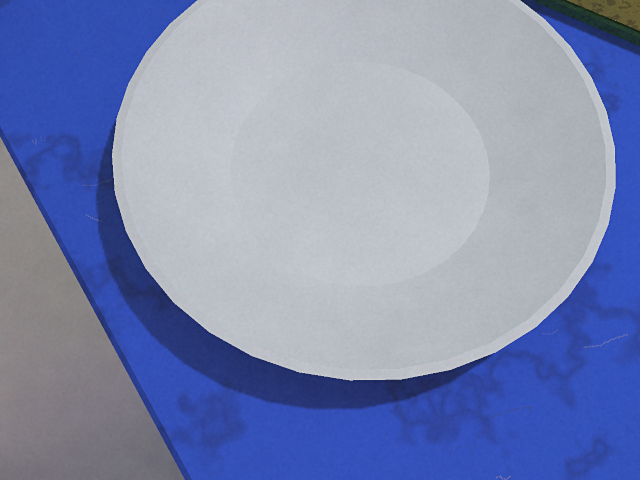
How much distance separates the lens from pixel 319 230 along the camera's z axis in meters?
0.230

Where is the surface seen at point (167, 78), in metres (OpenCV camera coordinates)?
(-0.053, -0.056, 0.237)

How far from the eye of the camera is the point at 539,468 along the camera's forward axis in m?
0.202

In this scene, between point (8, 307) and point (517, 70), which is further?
point (8, 307)

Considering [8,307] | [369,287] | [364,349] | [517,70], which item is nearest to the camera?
[364,349]

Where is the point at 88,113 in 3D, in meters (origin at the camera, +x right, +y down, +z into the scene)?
(-0.087, -0.047, 0.255)

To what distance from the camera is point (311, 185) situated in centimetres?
23.7

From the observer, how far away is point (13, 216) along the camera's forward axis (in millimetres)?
1091

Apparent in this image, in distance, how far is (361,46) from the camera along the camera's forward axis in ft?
0.851

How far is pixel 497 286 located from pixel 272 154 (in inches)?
3.57

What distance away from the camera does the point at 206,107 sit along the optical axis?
0.243 m

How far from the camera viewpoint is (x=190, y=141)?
23.6 centimetres

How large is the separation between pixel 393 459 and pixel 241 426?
47 millimetres

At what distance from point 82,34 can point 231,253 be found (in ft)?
0.390

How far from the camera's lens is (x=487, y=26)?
0.816ft

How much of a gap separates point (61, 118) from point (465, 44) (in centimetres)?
15.3

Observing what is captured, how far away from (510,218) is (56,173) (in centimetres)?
16.0

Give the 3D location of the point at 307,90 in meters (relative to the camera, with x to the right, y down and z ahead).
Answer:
(-0.005, -0.056, 0.254)

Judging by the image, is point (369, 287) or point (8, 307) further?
point (8, 307)

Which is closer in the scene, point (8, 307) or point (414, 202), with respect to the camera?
point (414, 202)

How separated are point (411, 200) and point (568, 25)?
10.6cm

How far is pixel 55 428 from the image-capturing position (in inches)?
37.54

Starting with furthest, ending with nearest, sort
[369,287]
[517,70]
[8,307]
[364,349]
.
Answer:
[8,307], [517,70], [369,287], [364,349]
